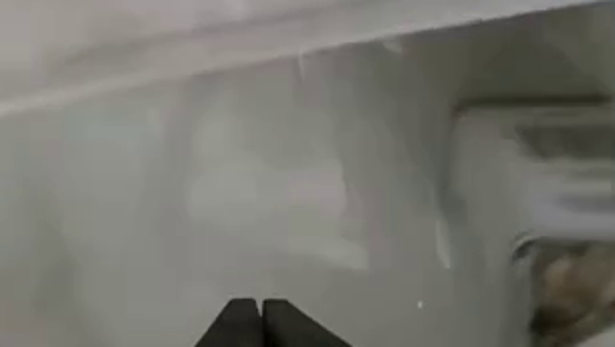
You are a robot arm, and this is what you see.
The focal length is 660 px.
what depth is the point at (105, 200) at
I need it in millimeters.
203 mm

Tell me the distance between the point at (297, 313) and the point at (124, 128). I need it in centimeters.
11.4 cm

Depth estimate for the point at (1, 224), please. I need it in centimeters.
20.8 cm

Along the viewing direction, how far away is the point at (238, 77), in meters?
0.186 m

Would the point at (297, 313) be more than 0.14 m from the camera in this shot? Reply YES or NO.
NO

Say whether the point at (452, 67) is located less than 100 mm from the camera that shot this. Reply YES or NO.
NO

